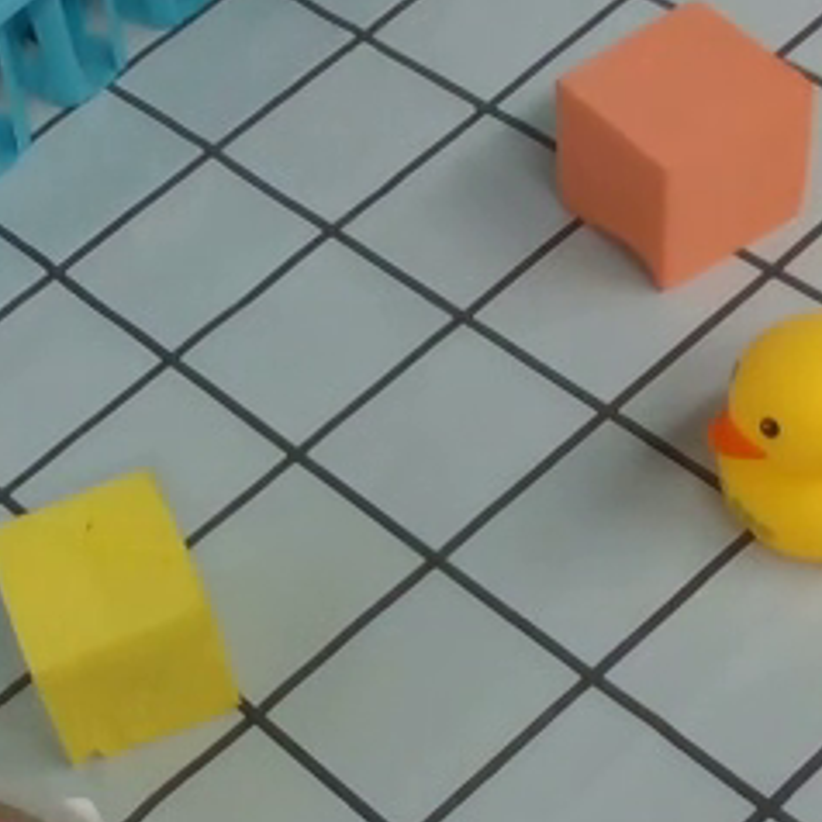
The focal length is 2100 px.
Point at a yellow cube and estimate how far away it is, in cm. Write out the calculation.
Location: (108, 609)
Edge pixels: (66, 503), (158, 734)
Size in the image = sqrt((158 - 66)**2 + (734 - 503)**2) = 249 px
Physical size ~ 4.6 cm
Depth = focal length * physical size / size in the image = 2100 * 4.6 / 249 = 38.8 cm
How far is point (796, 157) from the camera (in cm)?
42.7
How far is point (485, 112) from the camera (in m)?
0.48
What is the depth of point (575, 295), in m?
0.44
